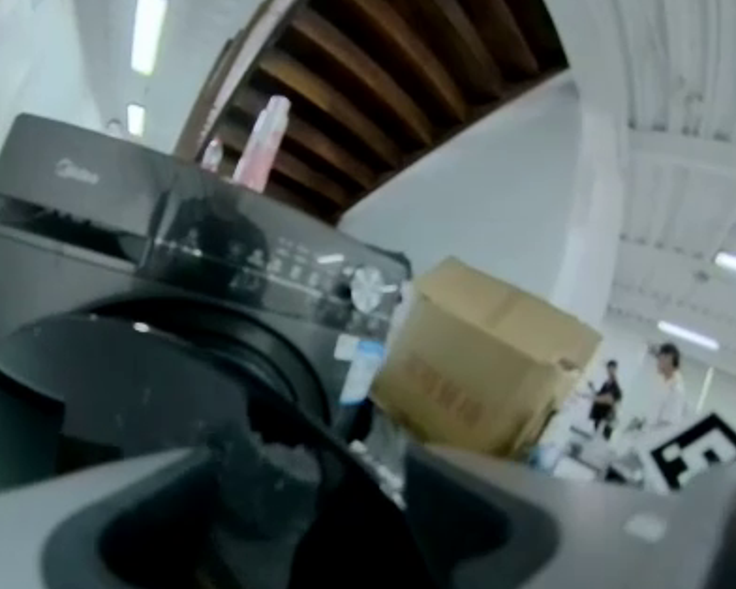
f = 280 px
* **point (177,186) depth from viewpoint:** 24.0 centimeters.
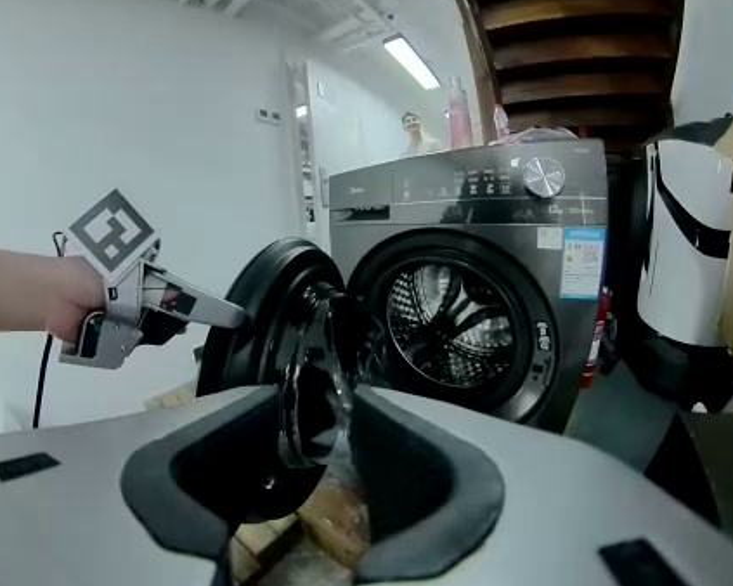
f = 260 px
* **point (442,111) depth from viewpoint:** 358.3 centimeters.
